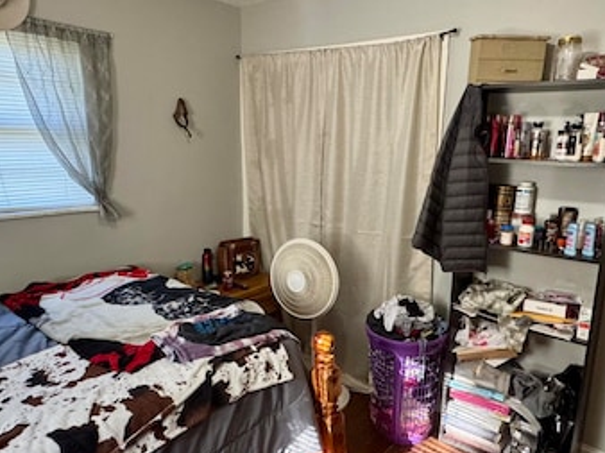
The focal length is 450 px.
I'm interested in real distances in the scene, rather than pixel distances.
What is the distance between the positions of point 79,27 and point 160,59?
0.45 meters

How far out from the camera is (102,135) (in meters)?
2.53

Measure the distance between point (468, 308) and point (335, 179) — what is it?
1101mm

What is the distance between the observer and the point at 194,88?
2.95 meters

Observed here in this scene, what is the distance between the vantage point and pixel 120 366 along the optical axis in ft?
4.93

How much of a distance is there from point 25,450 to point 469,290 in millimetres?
1840

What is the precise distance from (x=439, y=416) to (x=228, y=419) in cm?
128

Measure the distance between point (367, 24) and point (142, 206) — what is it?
169 cm

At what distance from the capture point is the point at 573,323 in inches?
73.0

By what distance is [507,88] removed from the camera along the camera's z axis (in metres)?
1.94

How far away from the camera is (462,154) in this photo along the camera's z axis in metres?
1.97

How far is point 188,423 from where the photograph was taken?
4.44 feet

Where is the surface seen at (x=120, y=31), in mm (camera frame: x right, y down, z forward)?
(-987, -1067, 2580)

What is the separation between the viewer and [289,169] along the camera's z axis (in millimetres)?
2978

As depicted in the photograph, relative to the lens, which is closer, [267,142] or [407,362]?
[407,362]

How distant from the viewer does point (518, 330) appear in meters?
1.94

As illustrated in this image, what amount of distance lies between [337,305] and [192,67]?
69.5 inches

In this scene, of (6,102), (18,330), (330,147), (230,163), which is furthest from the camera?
(230,163)

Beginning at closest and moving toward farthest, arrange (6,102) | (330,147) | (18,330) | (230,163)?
(18,330), (6,102), (330,147), (230,163)

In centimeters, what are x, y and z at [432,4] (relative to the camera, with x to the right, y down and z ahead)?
(67, -112, 227)

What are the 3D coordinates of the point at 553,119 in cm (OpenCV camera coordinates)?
(114, -48, 196)

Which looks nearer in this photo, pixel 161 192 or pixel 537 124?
pixel 537 124
